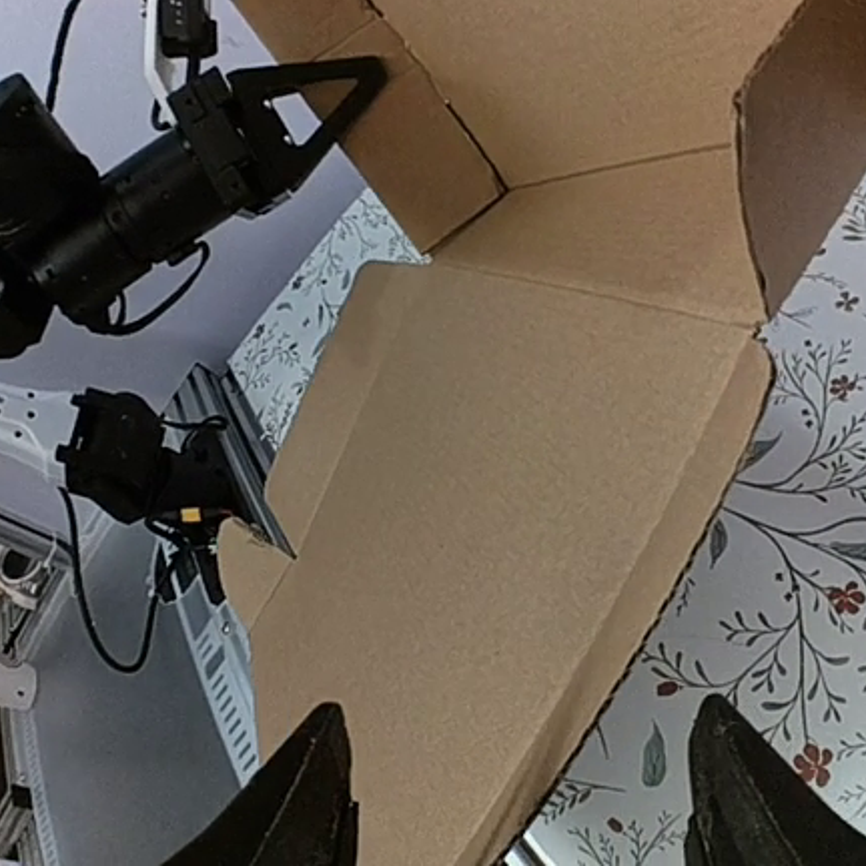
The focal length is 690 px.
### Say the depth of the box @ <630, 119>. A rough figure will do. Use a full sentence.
The depth of the box @ <630, 119> is 22 centimetres.

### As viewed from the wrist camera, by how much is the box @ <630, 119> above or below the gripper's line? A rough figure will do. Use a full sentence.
On the wrist cam picture, the box @ <630, 119> is away from where the fingers aim, vertically, by 8 centimetres up.

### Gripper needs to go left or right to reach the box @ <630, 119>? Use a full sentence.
To reach the box @ <630, 119>, the hand has to go right.

